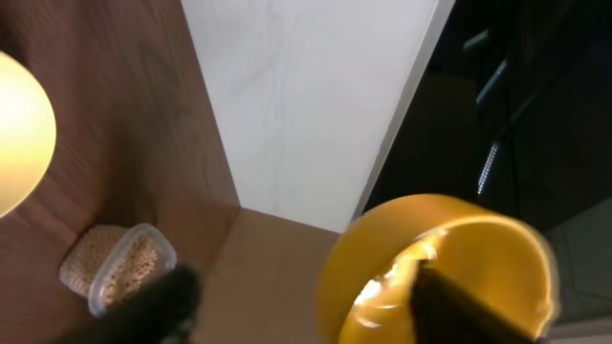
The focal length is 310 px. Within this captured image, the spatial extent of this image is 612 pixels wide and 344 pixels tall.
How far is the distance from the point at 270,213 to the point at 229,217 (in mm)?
143

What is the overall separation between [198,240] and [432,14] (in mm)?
682

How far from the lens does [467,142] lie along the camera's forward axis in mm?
1253

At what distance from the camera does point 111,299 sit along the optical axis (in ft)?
1.225

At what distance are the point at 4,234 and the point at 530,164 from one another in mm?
1987

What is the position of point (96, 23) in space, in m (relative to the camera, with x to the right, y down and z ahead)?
(-0.229, -0.161, 0.331)

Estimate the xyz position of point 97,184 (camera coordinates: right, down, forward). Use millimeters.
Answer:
(-271, 16, 395)

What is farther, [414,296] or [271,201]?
[271,201]

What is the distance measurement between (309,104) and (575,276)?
120.8 centimetres

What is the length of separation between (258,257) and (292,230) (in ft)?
0.441

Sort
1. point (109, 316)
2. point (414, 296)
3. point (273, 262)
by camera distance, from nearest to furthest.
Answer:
point (109, 316) → point (414, 296) → point (273, 262)

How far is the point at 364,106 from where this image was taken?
0.538m

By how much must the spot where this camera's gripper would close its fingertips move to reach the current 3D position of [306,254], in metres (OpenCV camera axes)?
(-0.005, 0.221, 0.868)

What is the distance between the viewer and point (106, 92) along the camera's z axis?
1.215 ft

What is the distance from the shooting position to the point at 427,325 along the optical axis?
88 mm

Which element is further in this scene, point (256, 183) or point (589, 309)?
point (589, 309)

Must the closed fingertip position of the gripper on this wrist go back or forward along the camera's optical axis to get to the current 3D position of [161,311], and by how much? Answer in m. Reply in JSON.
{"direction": "back", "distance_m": 0.020}

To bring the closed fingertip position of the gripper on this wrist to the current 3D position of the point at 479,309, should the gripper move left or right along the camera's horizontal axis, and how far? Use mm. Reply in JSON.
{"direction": "right", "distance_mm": 39}

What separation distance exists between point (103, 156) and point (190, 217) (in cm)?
32.2

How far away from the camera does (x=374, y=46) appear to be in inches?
17.24

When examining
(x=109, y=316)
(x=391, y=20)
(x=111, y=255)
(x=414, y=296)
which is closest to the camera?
(x=109, y=316)

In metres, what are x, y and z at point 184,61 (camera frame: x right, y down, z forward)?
(-0.204, -0.182, 0.508)

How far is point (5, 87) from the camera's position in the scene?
0.646ft

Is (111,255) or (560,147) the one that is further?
(560,147)

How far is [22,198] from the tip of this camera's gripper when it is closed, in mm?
238

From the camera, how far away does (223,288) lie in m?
0.900

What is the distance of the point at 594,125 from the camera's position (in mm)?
1345
